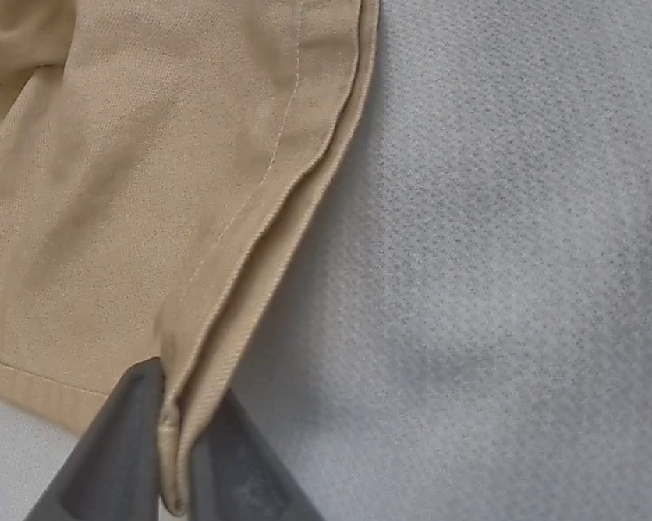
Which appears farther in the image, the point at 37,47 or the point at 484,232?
the point at 37,47

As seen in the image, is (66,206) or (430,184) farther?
(66,206)

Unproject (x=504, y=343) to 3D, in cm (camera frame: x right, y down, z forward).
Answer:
(3.1, 1.5, 7.4)

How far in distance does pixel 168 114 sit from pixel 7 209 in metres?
0.10

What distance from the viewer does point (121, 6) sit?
12.3 centimetres

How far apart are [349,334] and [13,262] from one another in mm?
129

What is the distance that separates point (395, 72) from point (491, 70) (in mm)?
22

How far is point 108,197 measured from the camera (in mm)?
117

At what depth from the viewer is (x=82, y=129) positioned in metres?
0.12

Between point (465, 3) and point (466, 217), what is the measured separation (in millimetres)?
53

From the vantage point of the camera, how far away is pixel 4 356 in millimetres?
119

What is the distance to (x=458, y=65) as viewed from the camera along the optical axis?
0.285 ft

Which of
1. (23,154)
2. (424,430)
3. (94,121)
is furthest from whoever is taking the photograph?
(23,154)

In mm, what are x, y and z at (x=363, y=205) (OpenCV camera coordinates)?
(8, -11, 89)

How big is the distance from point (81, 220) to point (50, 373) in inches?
2.08

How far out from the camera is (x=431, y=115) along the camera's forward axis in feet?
0.29

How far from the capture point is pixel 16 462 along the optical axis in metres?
0.10

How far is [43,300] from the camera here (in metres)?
0.12

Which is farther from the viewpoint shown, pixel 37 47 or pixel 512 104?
pixel 37 47

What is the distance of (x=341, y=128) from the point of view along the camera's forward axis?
0.09m

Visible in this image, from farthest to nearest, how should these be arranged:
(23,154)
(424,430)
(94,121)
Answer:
1. (23,154)
2. (94,121)
3. (424,430)

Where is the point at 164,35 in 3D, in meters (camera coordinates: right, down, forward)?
(-0.054, -0.080, 0.122)

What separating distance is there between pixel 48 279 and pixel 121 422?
7.8 centimetres
